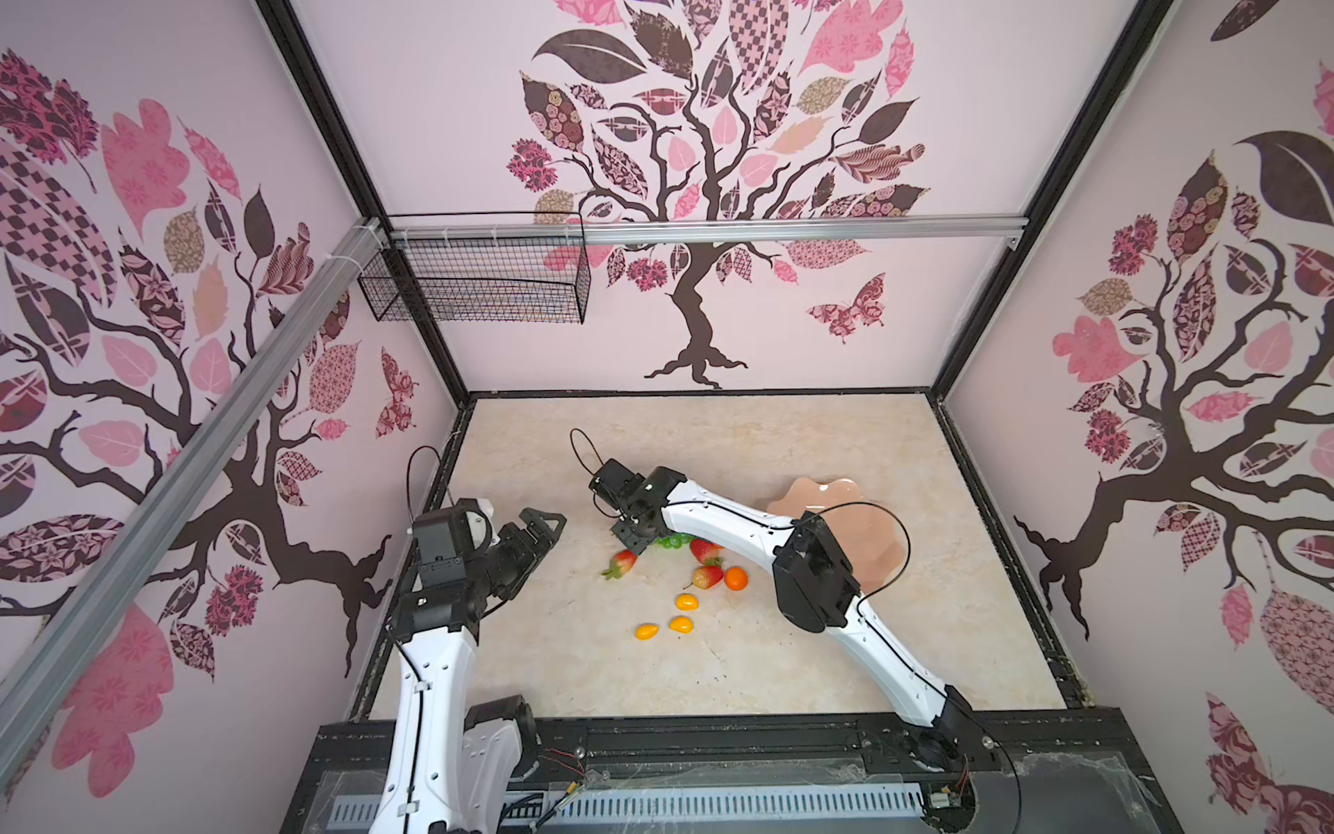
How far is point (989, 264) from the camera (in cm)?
103.7
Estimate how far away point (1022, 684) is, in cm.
82.2
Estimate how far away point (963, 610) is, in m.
0.90
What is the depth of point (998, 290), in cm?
102.8
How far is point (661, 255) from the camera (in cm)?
100.9
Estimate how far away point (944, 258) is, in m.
1.03
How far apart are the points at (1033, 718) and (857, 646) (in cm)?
41.5
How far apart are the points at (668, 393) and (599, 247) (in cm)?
38.5
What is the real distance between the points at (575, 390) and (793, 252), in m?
0.61
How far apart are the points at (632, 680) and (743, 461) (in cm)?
49.4
